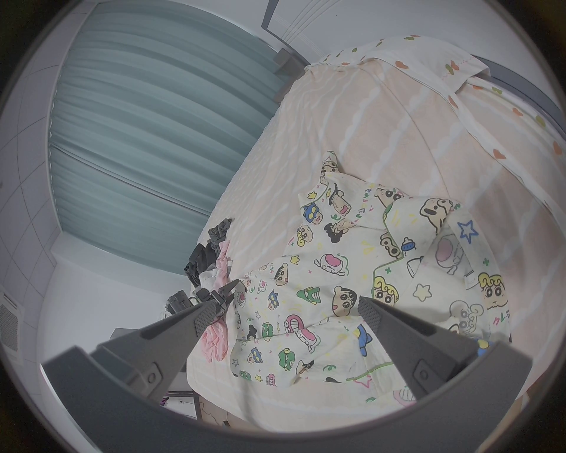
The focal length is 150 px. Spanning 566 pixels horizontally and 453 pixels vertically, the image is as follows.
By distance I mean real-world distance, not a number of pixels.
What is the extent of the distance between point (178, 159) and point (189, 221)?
2.525ft

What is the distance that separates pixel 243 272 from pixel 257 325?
194 mm

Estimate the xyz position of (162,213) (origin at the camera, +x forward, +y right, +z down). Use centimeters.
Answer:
(152.5, -143.6, -15.1)

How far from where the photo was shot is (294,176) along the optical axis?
43.5 centimetres

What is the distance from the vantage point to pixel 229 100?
995mm

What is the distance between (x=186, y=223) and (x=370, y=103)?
2.049 meters

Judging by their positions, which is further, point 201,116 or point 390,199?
point 201,116

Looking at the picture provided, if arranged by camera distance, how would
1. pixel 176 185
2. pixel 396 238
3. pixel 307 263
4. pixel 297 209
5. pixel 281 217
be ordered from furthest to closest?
pixel 176 185 > pixel 281 217 > pixel 297 209 > pixel 307 263 > pixel 396 238

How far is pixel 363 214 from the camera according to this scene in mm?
209

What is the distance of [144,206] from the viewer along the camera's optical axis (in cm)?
138.9

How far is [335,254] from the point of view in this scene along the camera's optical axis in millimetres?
250

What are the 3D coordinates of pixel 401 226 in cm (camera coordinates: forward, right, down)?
(16.1, 14.8, 0.0)

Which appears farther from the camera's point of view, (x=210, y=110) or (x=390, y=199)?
(x=210, y=110)

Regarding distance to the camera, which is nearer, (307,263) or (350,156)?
(350,156)

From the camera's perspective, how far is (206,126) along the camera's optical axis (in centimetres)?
109.2

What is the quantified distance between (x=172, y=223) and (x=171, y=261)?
84.9 centimetres

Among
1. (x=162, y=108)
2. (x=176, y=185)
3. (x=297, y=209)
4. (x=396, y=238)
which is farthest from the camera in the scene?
(x=176, y=185)

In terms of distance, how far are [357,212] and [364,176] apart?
6.5cm

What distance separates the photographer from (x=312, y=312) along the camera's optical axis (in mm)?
245

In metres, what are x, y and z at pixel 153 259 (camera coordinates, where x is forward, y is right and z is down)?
(1.959, -2.076, 0.519)

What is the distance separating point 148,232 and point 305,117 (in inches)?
89.13

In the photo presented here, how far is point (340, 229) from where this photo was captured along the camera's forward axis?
0.246 meters

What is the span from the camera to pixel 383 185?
0.661 feet
